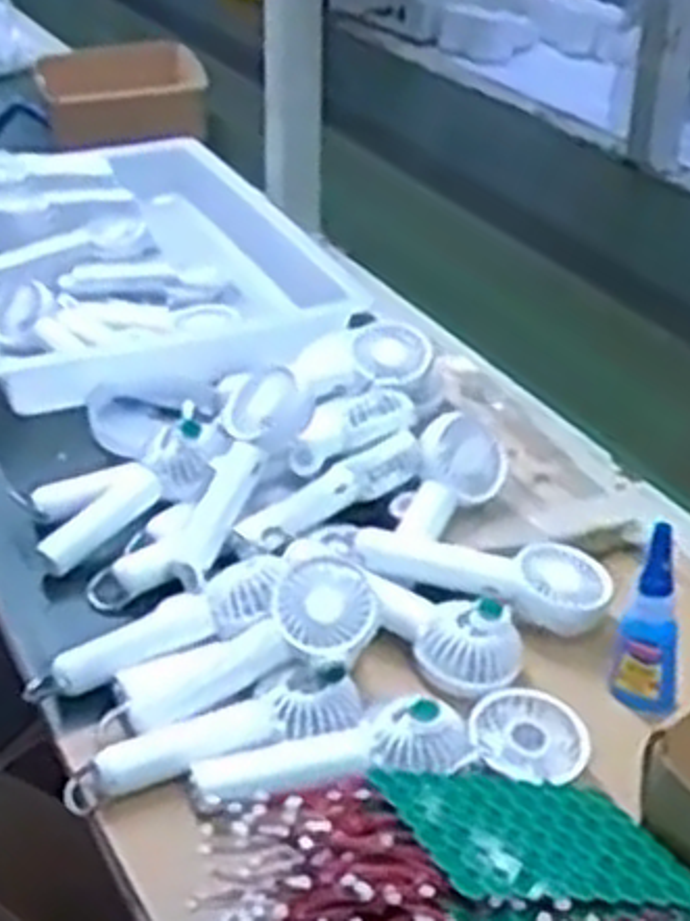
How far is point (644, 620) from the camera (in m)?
0.725
